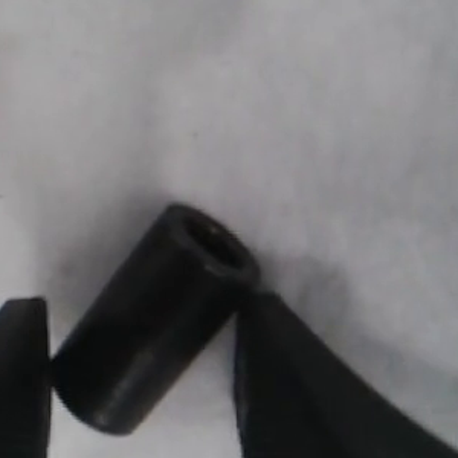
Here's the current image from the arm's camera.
The z-distance from the camera to the short black sleeve at pixel x=162, y=298 is 11.2 cm.
In reality, the short black sleeve at pixel x=162, y=298 is 1.7 cm wide.
The span of the short black sleeve at pixel x=162, y=298 along its longest direction is 3.7 cm.
